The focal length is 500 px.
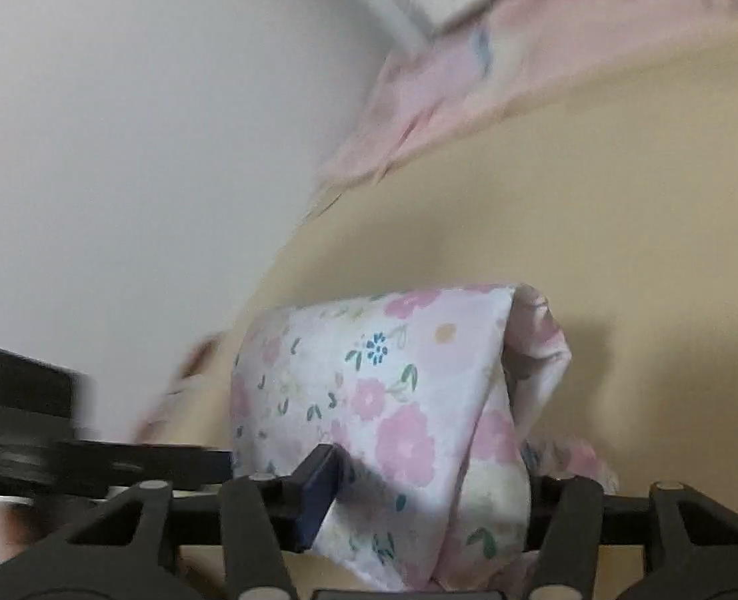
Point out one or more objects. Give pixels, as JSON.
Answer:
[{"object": "floral garment", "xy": [408, 417]}]

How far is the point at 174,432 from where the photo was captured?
49.2 centimetres

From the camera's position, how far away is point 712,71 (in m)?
0.29

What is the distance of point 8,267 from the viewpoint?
0.43 meters

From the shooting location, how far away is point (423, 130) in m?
0.57

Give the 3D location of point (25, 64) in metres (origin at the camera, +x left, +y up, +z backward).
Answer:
(0.423, 0.293, -0.452)

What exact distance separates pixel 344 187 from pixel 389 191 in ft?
0.41

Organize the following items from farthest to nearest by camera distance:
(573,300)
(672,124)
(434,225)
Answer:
(434,225), (672,124), (573,300)

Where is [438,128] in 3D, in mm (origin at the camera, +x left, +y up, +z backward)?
(-76, 196, -542)

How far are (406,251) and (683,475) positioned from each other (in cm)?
29.8

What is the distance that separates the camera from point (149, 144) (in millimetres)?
567

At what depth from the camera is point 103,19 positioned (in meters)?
0.53

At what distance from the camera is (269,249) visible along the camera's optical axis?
0.66 m

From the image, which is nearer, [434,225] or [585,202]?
[585,202]

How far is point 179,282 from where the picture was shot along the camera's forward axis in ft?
1.87

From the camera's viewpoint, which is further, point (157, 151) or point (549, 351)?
point (157, 151)

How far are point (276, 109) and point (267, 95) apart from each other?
0.03 meters

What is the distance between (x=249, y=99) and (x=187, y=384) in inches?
16.10
